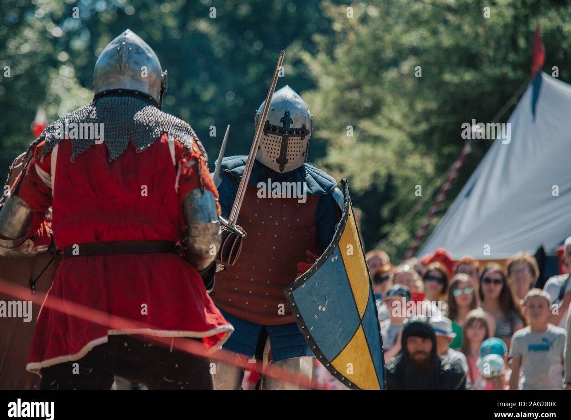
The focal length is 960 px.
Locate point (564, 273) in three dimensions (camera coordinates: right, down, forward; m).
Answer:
(2.16, 0.49, 7.39)

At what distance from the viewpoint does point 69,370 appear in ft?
11.0

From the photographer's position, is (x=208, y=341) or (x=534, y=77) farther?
(x=534, y=77)

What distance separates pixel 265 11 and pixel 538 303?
2521 cm

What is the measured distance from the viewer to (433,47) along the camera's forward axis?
1636 cm

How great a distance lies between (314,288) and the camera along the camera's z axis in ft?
14.6

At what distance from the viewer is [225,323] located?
3.57 meters

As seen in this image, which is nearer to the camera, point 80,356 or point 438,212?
point 80,356

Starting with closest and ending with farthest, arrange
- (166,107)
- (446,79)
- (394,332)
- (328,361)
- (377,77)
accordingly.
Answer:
1. (328,361)
2. (394,332)
3. (446,79)
4. (377,77)
5. (166,107)

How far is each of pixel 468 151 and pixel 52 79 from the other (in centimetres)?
1090

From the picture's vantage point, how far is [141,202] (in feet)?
11.1

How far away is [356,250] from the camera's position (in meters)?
4.72

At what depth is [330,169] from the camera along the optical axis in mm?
21131

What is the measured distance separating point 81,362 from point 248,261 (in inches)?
64.2

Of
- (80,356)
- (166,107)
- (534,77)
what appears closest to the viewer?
(80,356)

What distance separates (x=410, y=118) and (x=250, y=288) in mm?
12451

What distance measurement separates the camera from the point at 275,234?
4875 millimetres

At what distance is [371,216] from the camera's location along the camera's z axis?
23727 millimetres

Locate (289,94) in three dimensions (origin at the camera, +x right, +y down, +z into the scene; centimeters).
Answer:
(2, -62, 509)

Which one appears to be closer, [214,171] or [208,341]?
[208,341]

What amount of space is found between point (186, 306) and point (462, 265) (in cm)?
505

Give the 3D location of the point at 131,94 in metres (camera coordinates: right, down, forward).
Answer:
(-0.58, -0.44, 3.63)

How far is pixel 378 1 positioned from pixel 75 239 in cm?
1763
